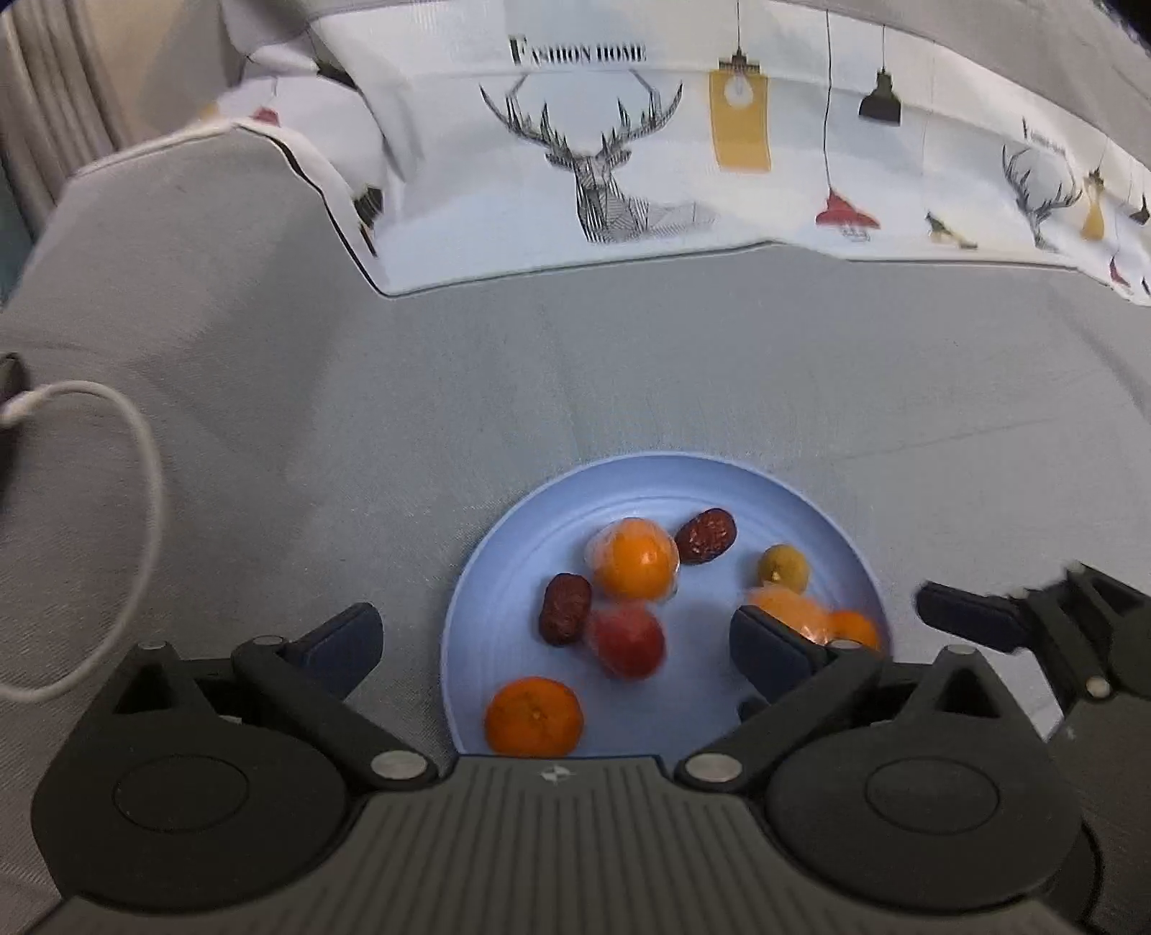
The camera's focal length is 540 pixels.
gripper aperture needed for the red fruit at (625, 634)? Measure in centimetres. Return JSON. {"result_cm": 2.9}
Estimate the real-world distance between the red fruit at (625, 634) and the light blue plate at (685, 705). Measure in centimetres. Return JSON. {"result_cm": 4.7}
